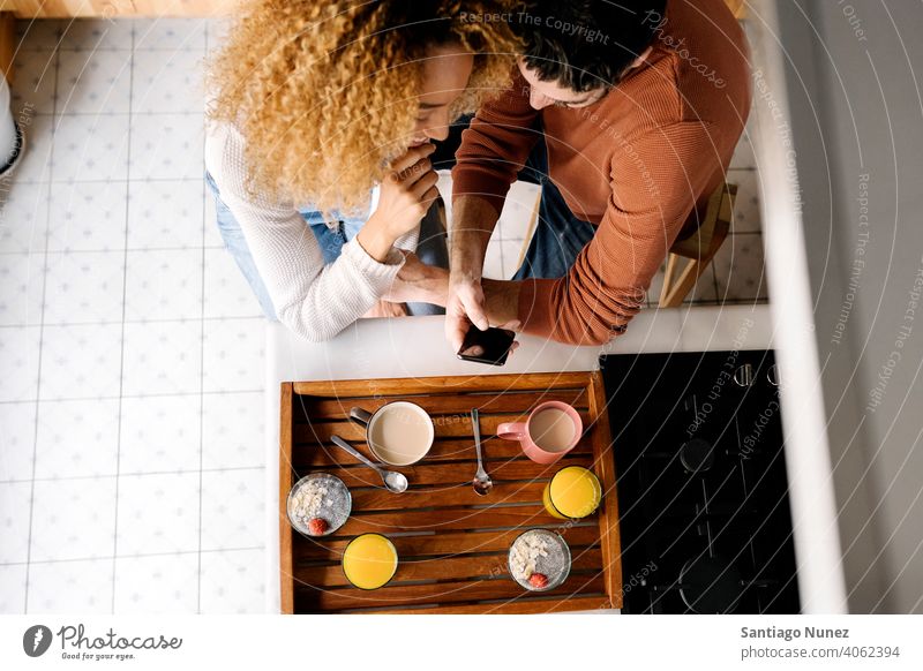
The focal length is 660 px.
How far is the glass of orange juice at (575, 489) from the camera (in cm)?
70.0
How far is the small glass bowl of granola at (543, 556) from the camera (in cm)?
68.7
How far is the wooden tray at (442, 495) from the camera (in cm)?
72.5
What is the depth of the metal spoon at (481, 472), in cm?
73.0
